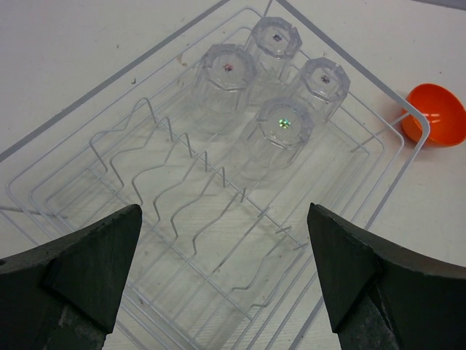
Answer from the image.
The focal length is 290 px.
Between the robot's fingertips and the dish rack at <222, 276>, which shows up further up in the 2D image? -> The robot's fingertips
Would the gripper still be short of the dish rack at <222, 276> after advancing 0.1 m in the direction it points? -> No
